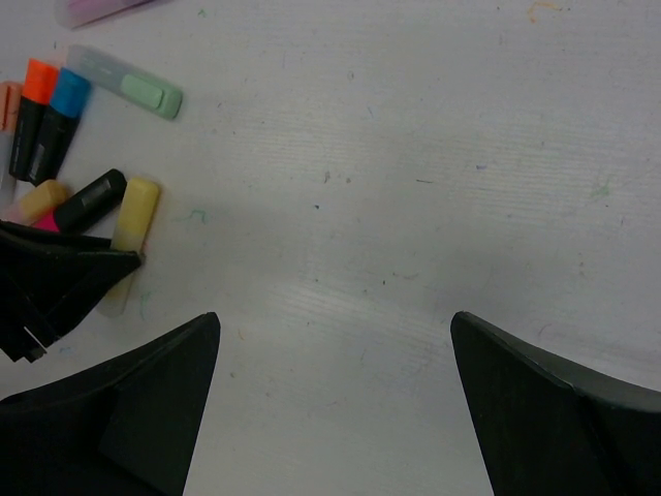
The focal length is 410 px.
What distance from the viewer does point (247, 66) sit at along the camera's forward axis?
0.281 metres

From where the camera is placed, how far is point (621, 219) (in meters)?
0.206

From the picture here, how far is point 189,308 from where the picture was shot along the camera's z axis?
312 mm

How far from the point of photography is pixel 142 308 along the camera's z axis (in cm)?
33.0

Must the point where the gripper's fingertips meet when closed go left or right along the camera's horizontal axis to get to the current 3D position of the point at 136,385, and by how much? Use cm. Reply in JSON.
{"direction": "left", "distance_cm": 4.4}

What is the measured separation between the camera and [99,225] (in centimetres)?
34.2

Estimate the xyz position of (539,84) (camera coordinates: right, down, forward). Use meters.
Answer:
(0.108, -0.091, 0.216)

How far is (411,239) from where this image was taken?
24.6 centimetres

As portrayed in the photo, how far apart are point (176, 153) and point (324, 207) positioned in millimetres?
131

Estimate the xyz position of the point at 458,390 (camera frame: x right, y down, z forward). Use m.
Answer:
(0.071, 0.081, 0.241)

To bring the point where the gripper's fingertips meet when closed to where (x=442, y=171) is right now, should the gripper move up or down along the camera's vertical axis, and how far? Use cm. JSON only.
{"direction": "up", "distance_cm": 6.7}

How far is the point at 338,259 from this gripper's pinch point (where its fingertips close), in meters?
0.116

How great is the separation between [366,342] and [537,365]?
174 millimetres

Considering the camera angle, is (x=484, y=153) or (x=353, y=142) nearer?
(x=484, y=153)

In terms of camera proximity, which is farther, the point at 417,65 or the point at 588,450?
the point at 417,65

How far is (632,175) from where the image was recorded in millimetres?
203

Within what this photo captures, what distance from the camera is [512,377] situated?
0.098 m

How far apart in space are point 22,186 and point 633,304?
0.487m

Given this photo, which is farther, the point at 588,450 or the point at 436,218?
the point at 436,218

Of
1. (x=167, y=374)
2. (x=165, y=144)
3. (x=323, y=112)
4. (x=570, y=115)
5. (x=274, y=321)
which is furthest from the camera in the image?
(x=165, y=144)

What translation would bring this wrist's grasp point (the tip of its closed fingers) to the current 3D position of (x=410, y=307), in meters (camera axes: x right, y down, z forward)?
(0.045, 0.014, 0.099)

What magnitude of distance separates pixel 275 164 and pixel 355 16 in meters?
0.106

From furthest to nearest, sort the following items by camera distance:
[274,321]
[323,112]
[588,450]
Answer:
[274,321] → [323,112] → [588,450]

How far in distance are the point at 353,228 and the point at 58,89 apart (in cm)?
27.7

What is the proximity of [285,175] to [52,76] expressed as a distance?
0.788 feet

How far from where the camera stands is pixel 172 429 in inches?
4.26

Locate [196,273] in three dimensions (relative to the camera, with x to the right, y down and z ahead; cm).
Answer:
(-10.8, 1.4, 30.7)
